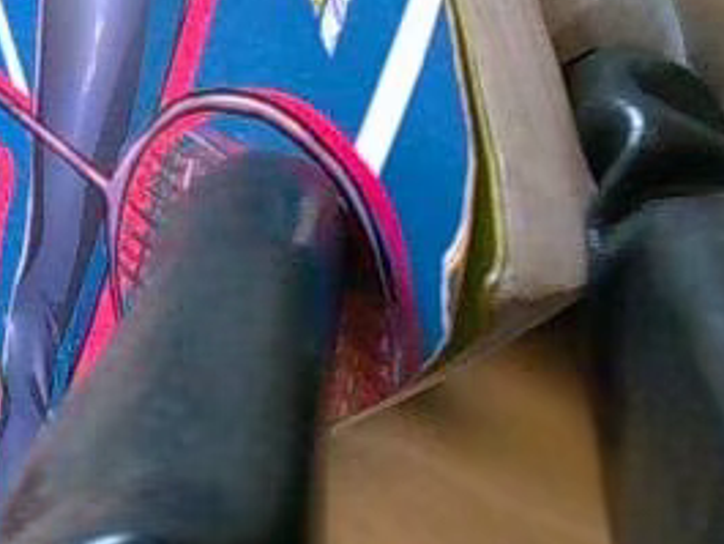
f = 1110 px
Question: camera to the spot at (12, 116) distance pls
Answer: Close to 5.8 inches.

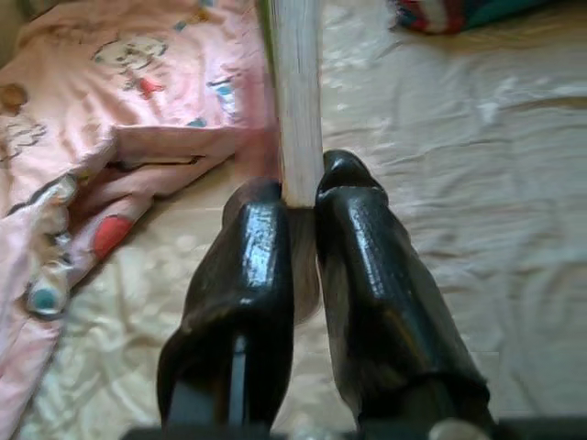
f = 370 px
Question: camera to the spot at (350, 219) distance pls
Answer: Close to 2.8 inches.

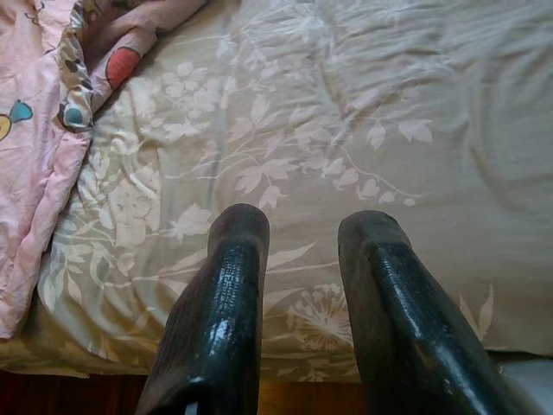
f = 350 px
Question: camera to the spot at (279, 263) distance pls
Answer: Close to 14.1 inches.

